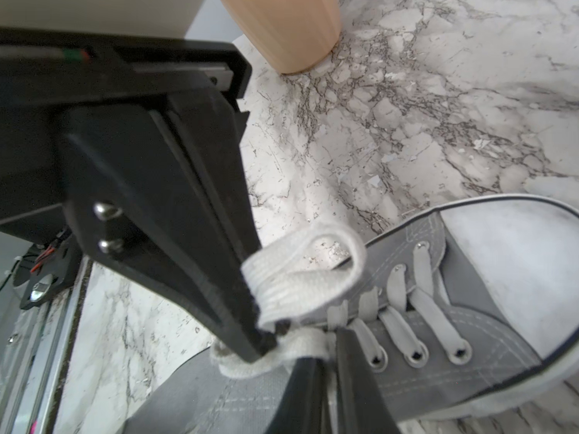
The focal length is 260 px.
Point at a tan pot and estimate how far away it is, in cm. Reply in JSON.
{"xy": [281, 5], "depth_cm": 26.6}
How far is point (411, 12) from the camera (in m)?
0.31
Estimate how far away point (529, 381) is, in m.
0.10
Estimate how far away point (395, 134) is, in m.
0.23
